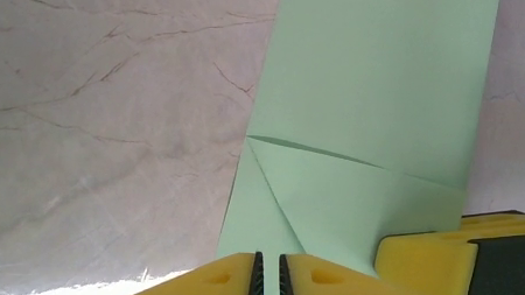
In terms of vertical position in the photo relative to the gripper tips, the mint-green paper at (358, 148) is further up.
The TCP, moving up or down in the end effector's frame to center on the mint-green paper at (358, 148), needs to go 31 mm down.
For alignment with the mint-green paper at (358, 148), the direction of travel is right.
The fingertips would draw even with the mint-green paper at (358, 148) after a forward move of 100 mm.
